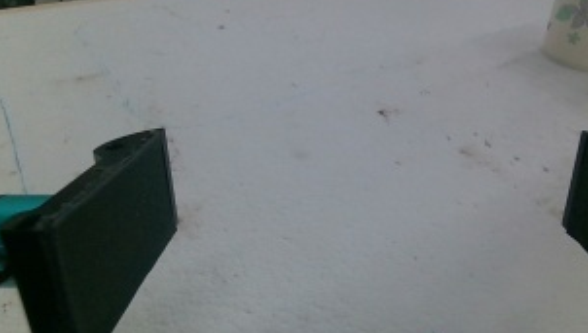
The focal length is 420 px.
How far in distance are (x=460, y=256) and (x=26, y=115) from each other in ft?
0.71

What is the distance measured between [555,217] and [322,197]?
102 millimetres

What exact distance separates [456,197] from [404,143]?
0.04m

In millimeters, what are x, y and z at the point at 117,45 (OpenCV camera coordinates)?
(-117, -81, 289)

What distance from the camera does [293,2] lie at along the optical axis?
1.211ft

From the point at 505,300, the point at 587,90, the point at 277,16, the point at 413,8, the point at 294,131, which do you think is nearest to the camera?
the point at 505,300

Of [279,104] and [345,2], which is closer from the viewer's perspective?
[279,104]

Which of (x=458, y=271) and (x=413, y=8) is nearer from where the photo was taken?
(x=458, y=271)

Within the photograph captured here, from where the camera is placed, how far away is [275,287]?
0.15 meters

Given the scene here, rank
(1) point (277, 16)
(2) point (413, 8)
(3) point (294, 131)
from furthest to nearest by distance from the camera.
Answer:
(2) point (413, 8), (1) point (277, 16), (3) point (294, 131)

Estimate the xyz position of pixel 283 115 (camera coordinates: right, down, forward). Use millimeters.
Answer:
(-5, -27, 228)

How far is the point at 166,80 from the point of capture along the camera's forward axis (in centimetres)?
25.4

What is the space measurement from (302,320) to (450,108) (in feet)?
0.52

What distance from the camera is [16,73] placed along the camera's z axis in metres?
0.26

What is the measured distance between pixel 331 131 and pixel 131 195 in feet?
0.49

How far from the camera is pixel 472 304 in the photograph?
0.14 metres

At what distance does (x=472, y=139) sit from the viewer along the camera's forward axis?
8.52 inches

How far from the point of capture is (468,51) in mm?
303

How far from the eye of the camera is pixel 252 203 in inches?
7.01

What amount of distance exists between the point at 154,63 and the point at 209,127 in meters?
0.08

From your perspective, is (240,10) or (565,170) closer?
(565,170)

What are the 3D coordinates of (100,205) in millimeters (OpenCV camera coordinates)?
(-30, 6, 70)

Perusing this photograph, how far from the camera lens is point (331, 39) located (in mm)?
308
